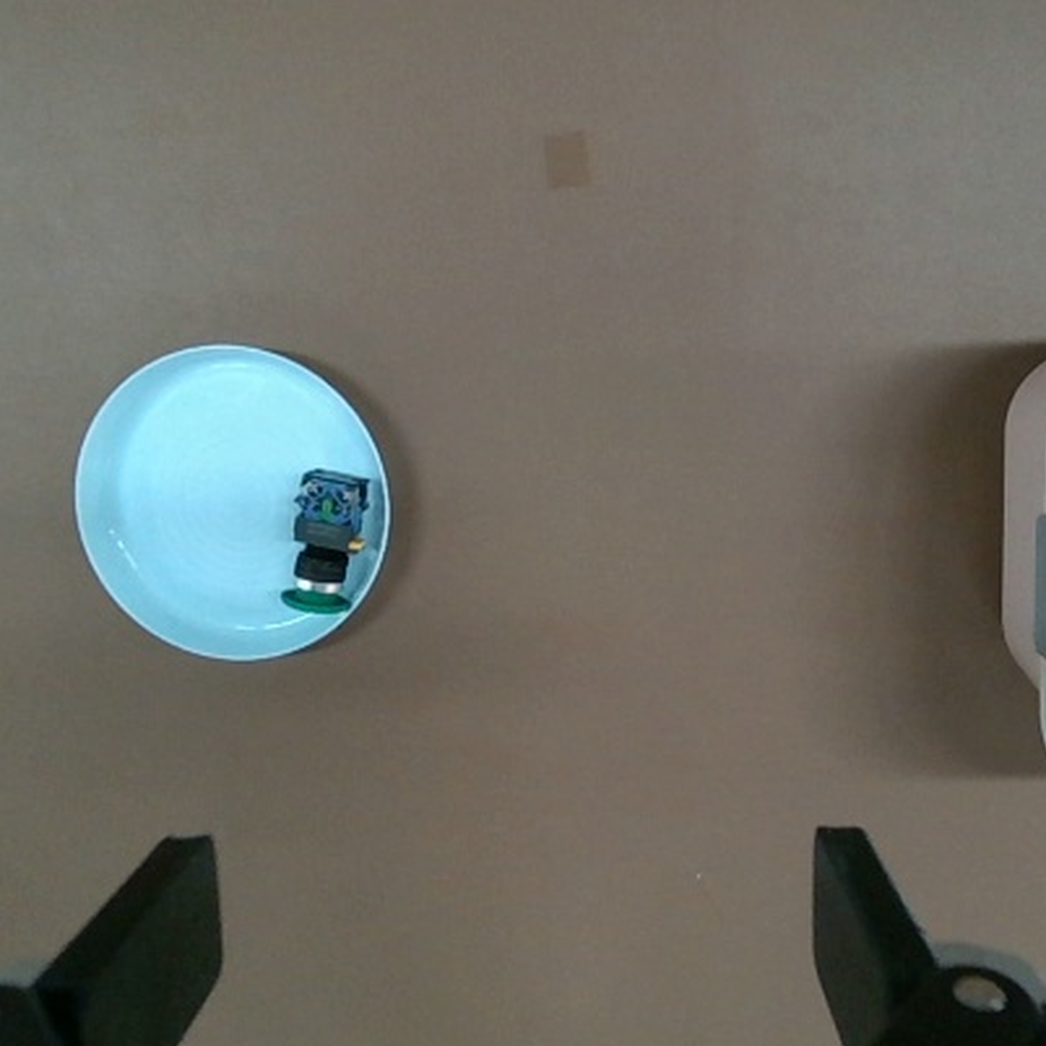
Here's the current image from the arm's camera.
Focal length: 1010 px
To fit around the light blue plate at column 199, row 451, the fingers should spread 185 millimeters.
